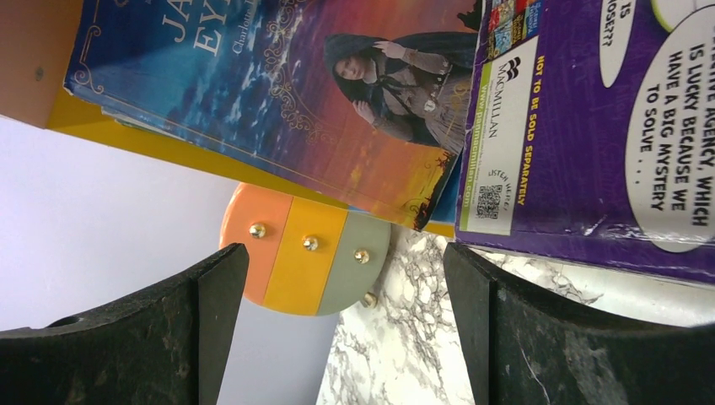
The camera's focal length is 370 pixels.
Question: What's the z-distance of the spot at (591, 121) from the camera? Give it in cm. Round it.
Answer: About 9 centimeters from the camera.

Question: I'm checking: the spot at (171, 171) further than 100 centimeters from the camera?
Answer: Nope

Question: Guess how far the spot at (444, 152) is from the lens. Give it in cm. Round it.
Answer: Depth: 18 centimeters.

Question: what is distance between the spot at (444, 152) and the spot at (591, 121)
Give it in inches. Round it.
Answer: Roughly 4 inches in a straight line.

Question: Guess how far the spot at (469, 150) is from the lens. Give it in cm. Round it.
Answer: Its depth is about 14 centimeters.

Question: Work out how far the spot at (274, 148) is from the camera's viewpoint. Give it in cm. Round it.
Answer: I'd estimate 19 centimeters.

